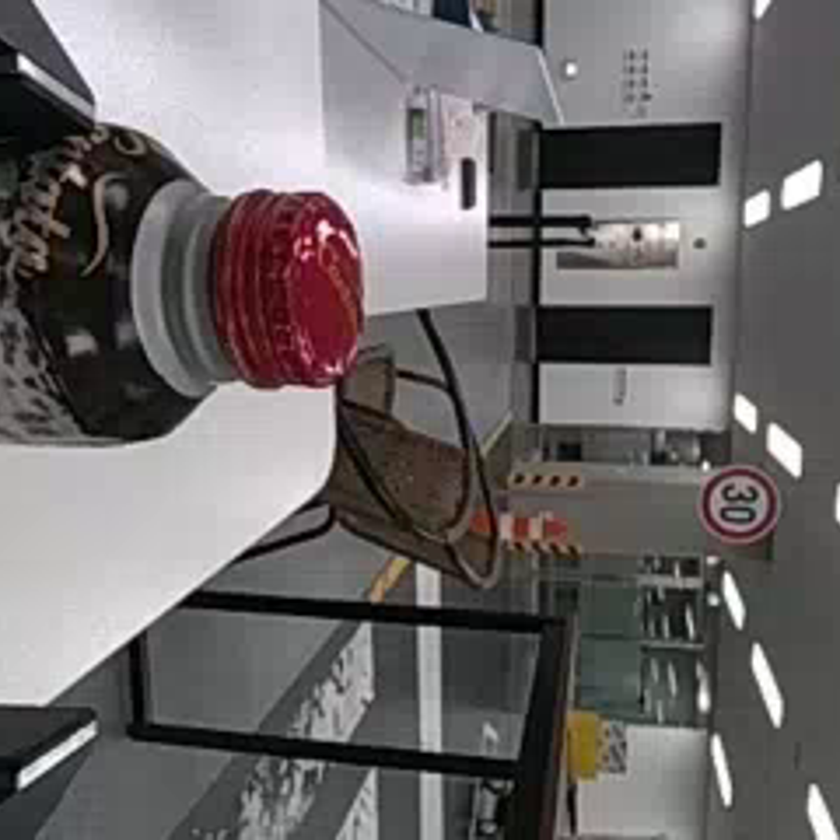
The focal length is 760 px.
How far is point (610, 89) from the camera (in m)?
7.967
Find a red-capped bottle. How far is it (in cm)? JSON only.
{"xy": [64, 288], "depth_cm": 12.7}
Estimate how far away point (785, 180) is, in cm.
651.1
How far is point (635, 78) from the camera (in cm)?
789.2
